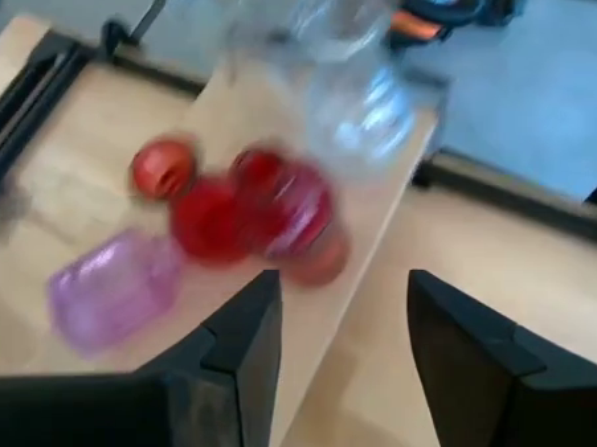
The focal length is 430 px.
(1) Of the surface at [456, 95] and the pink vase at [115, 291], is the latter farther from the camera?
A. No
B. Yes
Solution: A
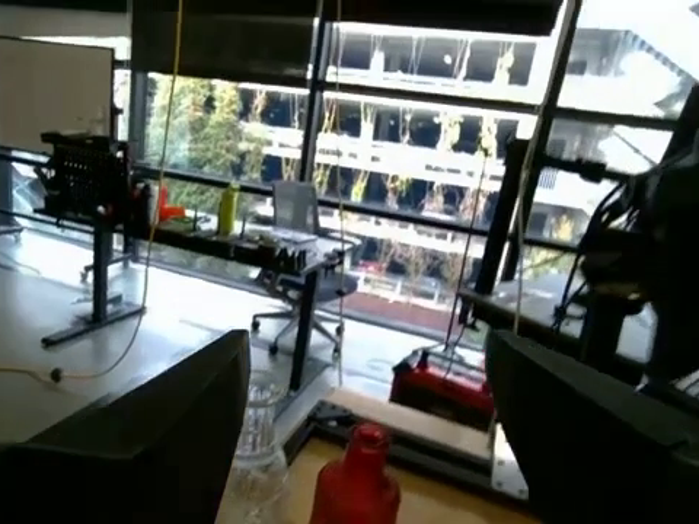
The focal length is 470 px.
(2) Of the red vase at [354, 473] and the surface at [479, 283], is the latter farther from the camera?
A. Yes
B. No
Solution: A
